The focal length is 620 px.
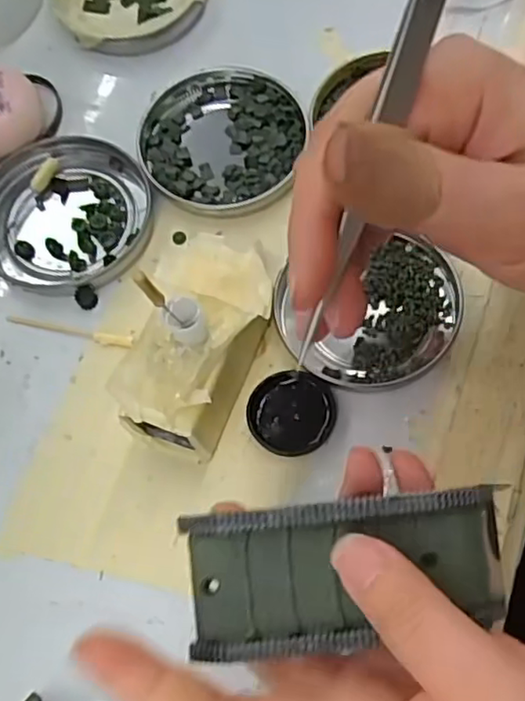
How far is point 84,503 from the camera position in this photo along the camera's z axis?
26.1 centimetres

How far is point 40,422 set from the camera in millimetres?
280

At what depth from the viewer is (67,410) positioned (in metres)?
0.280

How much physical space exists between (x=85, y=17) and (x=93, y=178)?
104 mm

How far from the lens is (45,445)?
27.5 cm

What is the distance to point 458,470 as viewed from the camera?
241 mm

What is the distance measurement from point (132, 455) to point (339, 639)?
130 millimetres

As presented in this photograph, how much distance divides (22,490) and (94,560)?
0.044 m

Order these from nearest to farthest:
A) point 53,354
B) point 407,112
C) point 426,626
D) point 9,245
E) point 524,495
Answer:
point 426,626 < point 407,112 < point 524,495 < point 53,354 < point 9,245

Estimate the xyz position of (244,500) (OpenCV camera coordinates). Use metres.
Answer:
(-0.007, 0.062, 0.250)

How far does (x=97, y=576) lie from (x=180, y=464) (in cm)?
5.5

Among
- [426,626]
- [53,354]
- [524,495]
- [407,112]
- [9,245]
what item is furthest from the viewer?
[9,245]

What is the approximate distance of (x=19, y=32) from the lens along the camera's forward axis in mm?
377

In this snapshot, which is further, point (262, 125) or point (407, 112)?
point (262, 125)

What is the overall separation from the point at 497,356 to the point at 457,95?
0.122 m

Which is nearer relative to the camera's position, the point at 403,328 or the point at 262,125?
the point at 403,328

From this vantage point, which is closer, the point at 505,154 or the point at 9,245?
the point at 505,154

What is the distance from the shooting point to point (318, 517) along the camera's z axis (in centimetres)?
17.6

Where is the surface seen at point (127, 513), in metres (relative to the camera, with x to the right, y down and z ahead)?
(-0.054, 0.068, 0.256)

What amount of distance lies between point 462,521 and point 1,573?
0.606 feet

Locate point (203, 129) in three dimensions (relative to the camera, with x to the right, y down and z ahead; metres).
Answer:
(-0.026, -0.103, 0.338)

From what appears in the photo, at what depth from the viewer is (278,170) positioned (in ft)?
1.036

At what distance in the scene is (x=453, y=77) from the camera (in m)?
0.174
